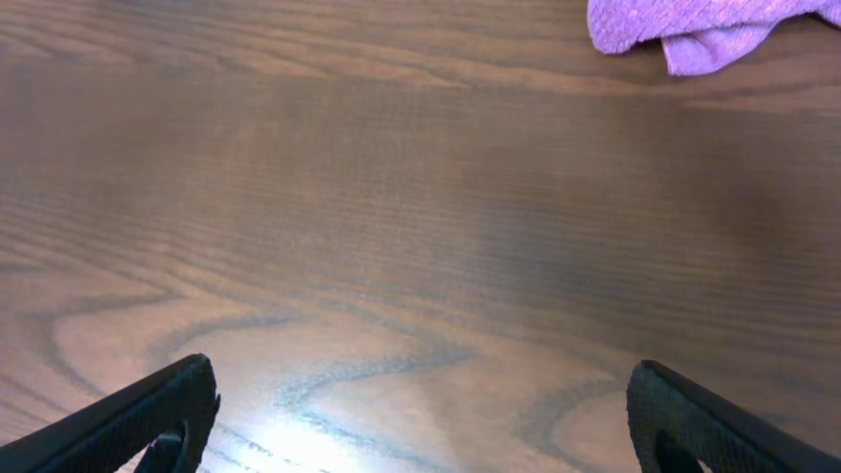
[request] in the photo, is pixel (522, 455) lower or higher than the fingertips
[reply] lower
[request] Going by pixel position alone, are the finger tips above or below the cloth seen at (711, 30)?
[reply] below
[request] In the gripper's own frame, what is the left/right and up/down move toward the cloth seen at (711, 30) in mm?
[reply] 181 mm right and 78 mm up
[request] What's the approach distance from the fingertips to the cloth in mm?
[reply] roughly 220 mm
